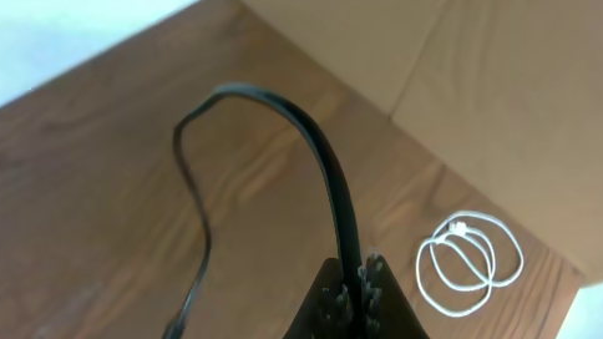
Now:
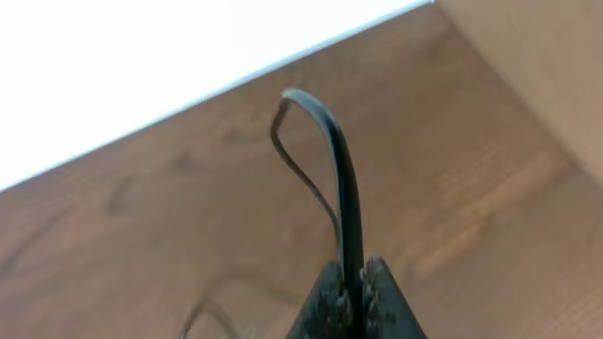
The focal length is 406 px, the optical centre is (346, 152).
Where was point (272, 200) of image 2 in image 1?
[99, 173]
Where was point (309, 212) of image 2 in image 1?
[137, 175]
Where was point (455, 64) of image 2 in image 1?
[249, 36]
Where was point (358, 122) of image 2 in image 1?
[171, 95]
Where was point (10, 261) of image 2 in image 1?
out of view
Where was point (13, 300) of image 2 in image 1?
out of view
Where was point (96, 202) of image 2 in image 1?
out of view
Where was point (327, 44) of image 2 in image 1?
[131, 36]
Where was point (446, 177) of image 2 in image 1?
[254, 123]
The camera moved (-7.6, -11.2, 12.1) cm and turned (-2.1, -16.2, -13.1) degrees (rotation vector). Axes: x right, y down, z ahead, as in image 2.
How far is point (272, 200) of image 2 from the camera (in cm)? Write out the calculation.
In image 1: (99, 173)
Lens distortion: small
Corrected for the turn = (99, 173) rotated by (2.1, 16.2, 13.1) degrees = (238, 119)
Parallax in y = 119 - 200 = -81 px
Pixels from centre = 119 - 152 = -33 px
Depth = (focal length * move down - pixels from centre * move ahead) / parallax = (406 * (-11.2) - (-33) * 12.1) / (-81) = (-4547.2 - (-399.3)) / (-81) = -4147.9 / (-81) = 51.2 cm
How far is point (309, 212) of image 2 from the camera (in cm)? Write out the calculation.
In image 1: (137, 175)
Lens distortion: small
Corrected for the turn = (137, 175) rotated by (2.1, 16.2, 13.1) degrees = (268, 128)
Parallax in y = 128 - 212 = -84 px
Pixels from centre = 128 - 152 = -24 px
Depth = (focal length * move down - pixels from centre * move ahead) / parallax = (406 * (-11.2) - (-24) * 12.1) / (-84) = (-4547.2 - (-290.4)) / (-84) = -4256.8 / (-84) = 50.7 cm
